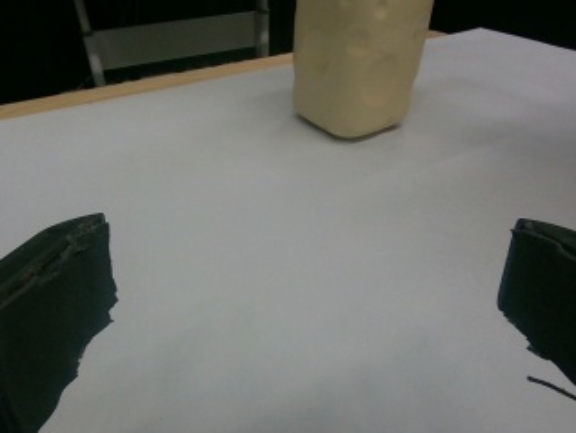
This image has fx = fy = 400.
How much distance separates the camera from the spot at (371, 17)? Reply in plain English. About 26.6 cm.
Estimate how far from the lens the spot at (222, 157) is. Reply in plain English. Depth: 30.6 cm.
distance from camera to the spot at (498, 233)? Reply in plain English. It's about 24.4 cm away.
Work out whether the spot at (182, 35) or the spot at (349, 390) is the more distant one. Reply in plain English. The spot at (182, 35) is farther.
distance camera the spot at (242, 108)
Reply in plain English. Close to 37.9 cm.
